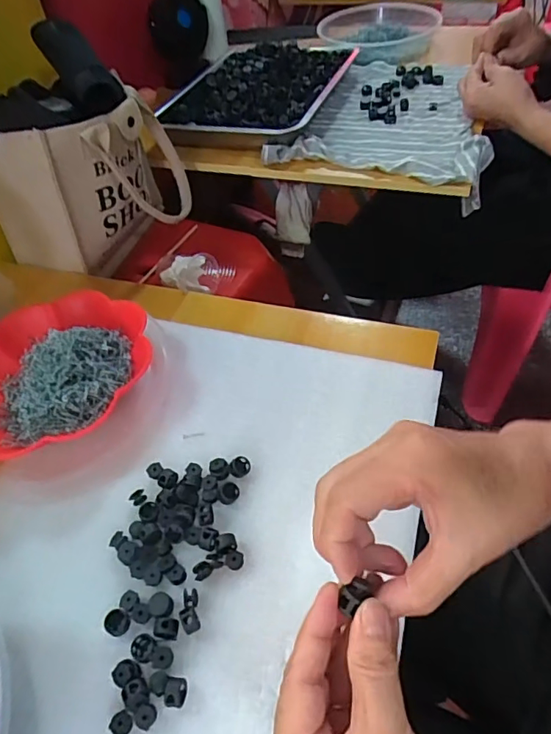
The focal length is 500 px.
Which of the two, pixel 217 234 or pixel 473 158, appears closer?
pixel 473 158

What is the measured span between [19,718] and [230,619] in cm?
15.6

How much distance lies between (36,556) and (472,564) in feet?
1.184

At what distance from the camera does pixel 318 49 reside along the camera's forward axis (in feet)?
2.875

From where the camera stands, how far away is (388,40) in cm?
86.3

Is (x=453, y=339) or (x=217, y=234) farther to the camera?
(x=453, y=339)

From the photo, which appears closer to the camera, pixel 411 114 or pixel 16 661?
pixel 16 661

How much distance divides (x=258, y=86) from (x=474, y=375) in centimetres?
68.5

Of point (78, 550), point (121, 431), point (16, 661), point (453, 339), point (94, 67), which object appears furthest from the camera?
point (453, 339)

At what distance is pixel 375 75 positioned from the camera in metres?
0.835

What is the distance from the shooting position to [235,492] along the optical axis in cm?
44.0

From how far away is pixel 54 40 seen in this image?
0.605 metres

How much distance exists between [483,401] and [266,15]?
41.33 inches

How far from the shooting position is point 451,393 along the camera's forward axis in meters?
1.109

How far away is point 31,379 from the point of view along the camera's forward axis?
503 millimetres

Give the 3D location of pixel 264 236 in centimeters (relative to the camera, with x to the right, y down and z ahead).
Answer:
(-2.9, -32.8, 125.1)

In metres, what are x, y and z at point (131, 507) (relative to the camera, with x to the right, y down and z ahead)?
(-0.127, 0.125, 0.442)

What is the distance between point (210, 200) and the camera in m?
1.218

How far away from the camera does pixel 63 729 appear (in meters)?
0.345

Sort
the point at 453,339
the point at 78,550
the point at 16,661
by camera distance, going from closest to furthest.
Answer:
the point at 16,661 → the point at 78,550 → the point at 453,339

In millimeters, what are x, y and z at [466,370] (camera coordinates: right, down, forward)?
(418, 7, 1087)

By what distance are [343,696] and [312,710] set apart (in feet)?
0.107

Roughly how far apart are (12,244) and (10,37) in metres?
0.307
